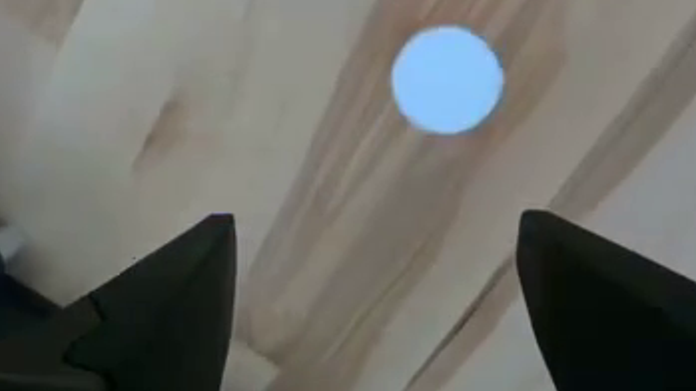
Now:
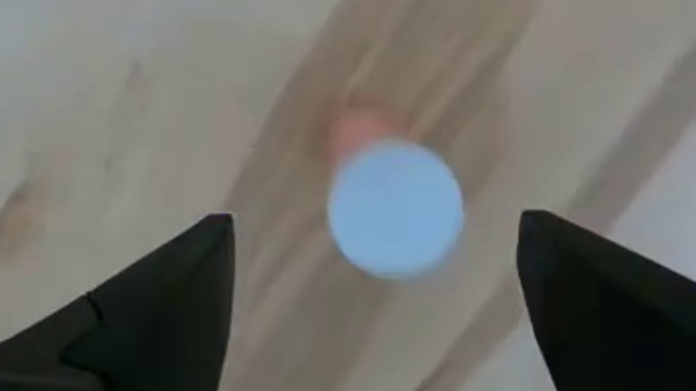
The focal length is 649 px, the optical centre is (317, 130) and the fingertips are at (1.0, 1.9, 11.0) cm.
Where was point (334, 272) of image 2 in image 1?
[424, 163]
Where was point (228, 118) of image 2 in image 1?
[325, 39]
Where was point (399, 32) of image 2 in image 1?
out of view
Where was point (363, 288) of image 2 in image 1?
[451, 175]
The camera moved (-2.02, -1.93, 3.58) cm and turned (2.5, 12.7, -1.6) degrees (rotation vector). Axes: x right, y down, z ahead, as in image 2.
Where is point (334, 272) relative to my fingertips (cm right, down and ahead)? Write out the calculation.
Match in image 1: (424, 163)
Lens distortion: small
With the camera's turn undone = (424, 163) rotated by (-2.5, -12.7, 1.6) degrees = (278, 192)
Shift in y = 192 - 272 = -80 px
Pixels from centre = 192 - 130 = 62 px
Depth = (focal length × move down - pixels from centre × move ahead) / shift = (649 × (-1.93) - 62 × 3.58) / (-80) = (-1252.57 - 221.96) / (-80) = -1474.53 / (-80) = 18.4 cm
Right of the camera = (x - centre x) × depth / focal length = (334 - 317) × 18.4 / 649 = 0.5 cm
Down from the camera = (y - centre y) × depth / focal length = (272 - 130) × 18.4 / 649 = 4.0 cm
Offset = (right, down, depth) - fingertips = (0.5, 4.0, 18.4) - (1.0, 1.9, 11.0) = (-0.5, 2.1, 7.4) cm
If I closed now, would that point be between the fingertips? no
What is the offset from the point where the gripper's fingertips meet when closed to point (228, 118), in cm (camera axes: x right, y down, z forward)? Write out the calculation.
Match in image 1: (325, 39)
Lens distortion: small
With the camera's turn undone = (325, 39) rotated by (-2.5, -12.7, 1.6) degrees = (182, 64)
Shift in y = 64 - 118 = -54 px
Pixels from centre = 64 - 130 = -66 px
Depth = (focal length × move down - pixels from centre × move ahead) / shift = (649 × (-1.93) - (-66) × 3.58) / (-54) = (-1252.57 - (-236.28)) / (-54) = -1016.29 / (-54) = 18.8 cm
Right of the camera = (x - centre x) × depth / focal length = (228 - 317) × 18.8 / 649 = -2.6 cm
Down from the camera = (y - centre y) × depth / focal length = (118 - 130) × 18.8 / 649 = -0.3 cm
Offset = (right, down, depth) - fingertips = (-2.6, -0.3, 18.8) - (1.0, 1.9, 11.0) = (-3.6, -2.2, 7.8) cm
If I closed now, would that point be between the fingertips? no
